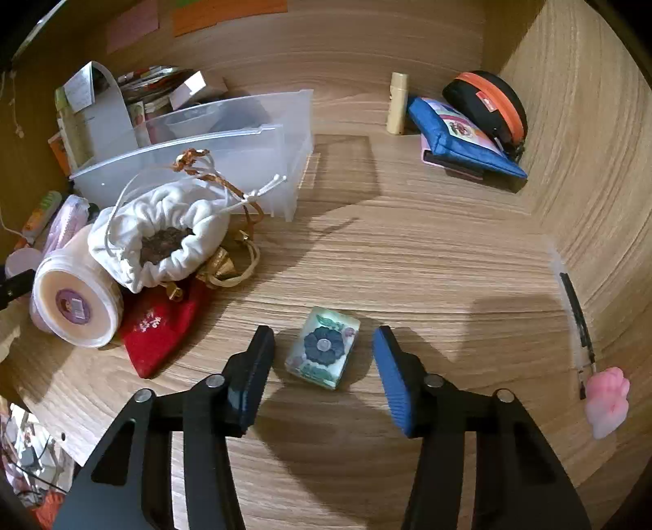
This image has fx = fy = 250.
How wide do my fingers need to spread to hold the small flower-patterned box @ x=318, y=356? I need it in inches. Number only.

1.0

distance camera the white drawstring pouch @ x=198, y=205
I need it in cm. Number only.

11.8

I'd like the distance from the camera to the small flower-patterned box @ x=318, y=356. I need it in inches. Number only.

4.5

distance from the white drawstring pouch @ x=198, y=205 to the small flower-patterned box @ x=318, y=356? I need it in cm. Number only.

9.8

